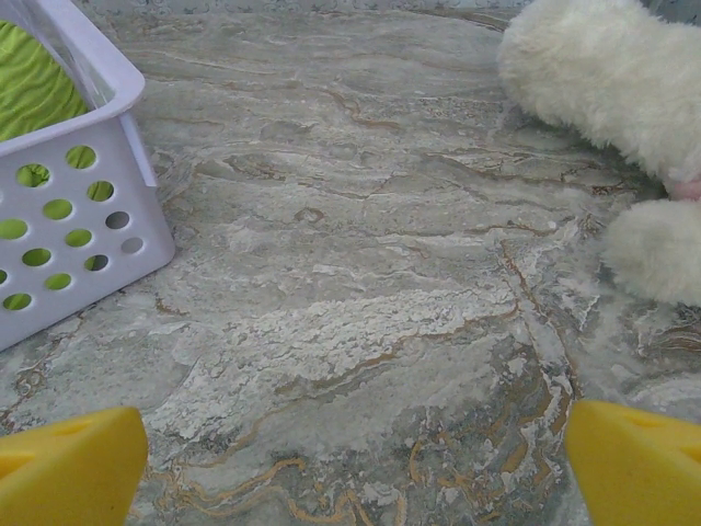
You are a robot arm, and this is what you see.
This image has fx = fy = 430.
> what in-plane offset gets the end effector aligned with the basket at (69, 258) in the wrist cam view
(a) left: 4.2 inches / up: 0.2 inches (b) right: 4.2 inches / up: 0.2 inches
(a)
> Camera distance of the basket?
(a) 6.3 inches (b) 2.2 inches (c) 1.3 inches (d) 3.8 inches
(a)
